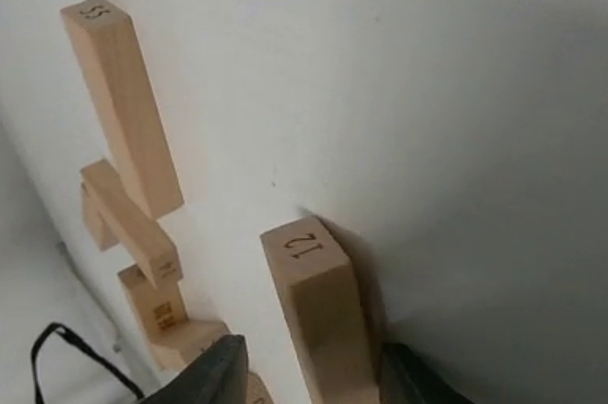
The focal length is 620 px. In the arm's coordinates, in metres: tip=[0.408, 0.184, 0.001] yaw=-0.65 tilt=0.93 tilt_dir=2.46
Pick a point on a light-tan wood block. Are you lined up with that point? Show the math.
Light-tan wood block: at (146, 240)
Where the gripper would land if it went straight down: (355, 324)
Error right in the image ≈ -0.139 m
Error up in the image ≈ -0.080 m, after correcting for the viewing angle (in raw pixels, the point is above the landing spot)
Image right, in the arm's axes = (cos(yaw), sin(yaw)) = (cos(-0.65), sin(-0.65)) = (0.796, -0.605)
Image up, in the arm's axes = (-sin(yaw), cos(yaw)) = (0.605, 0.796)
Move = error right × image right + error up × image up = -0.139 × (0.796, -0.605) + (-0.080) × (0.605, 0.796) = (-0.159, 0.020) m
Goal = tip + move = (0.408, 0.184) + (-0.159, 0.020) = (0.249, 0.204) m
Length of the move = √((-0.159)² + 0.020²) = 0.160 m
Lined up (within 0.02 m)? 0.160 ≥ 0.02, so no
